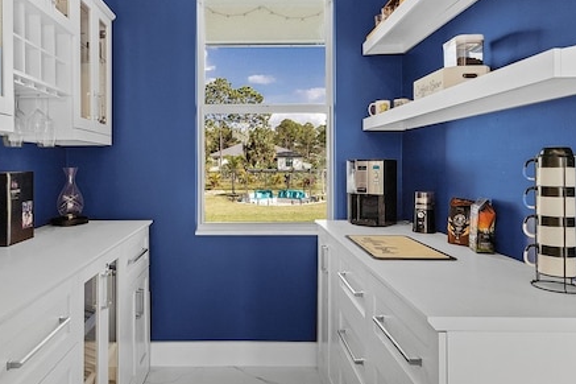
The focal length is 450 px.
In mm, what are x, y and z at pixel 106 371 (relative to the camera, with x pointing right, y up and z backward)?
(-779, -763, -1901)

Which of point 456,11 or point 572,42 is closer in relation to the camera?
point 572,42

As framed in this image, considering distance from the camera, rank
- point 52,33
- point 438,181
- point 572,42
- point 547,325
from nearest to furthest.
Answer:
point 547,325 → point 572,42 → point 52,33 → point 438,181

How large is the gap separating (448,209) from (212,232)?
1.43 metres

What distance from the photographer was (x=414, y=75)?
106 inches

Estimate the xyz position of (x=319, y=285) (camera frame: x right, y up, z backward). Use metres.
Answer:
(0.18, -0.56, -2.73)

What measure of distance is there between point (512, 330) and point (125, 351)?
180cm

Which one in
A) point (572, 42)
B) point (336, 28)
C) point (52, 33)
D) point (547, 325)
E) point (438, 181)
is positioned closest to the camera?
point (547, 325)

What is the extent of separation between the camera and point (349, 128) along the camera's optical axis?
115 inches

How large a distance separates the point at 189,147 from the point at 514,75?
2.03 m

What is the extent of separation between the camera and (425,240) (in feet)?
6.96

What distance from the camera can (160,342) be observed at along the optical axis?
288 cm

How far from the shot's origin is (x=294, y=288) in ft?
9.65

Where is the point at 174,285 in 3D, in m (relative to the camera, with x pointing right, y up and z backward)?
(-0.74, -0.60, -2.87)

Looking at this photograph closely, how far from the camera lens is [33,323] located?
1.21m

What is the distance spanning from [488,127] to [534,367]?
1.11m

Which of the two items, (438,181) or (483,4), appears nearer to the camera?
(483,4)

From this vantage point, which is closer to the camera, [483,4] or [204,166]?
[483,4]

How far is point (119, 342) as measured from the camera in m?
2.10

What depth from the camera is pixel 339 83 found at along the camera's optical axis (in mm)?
2908

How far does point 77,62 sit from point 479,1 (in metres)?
1.88

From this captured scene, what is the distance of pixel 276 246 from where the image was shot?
115 inches

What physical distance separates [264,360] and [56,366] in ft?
5.75
